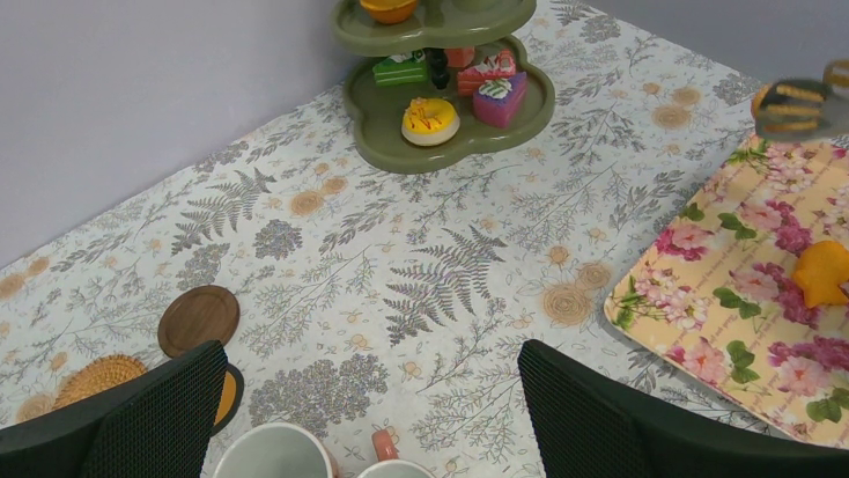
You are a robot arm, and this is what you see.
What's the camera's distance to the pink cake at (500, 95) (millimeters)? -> In this image, the depth of the pink cake at (500, 95) is roughly 573 millimeters.
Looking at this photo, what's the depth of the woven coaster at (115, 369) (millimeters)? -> From the lens, the woven coaster at (115, 369) is about 505 millimeters away.
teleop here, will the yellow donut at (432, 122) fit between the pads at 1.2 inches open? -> no
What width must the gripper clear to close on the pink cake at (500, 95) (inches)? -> In reality, the pink cake at (500, 95) is 2.0 inches wide.
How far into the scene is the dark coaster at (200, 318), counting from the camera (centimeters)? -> In this image, the depth of the dark coaster at (200, 318) is roughly 51.9 centimeters.
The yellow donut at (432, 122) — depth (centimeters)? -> Seen from the camera, the yellow donut at (432, 122) lies at a depth of 57.9 centimeters.
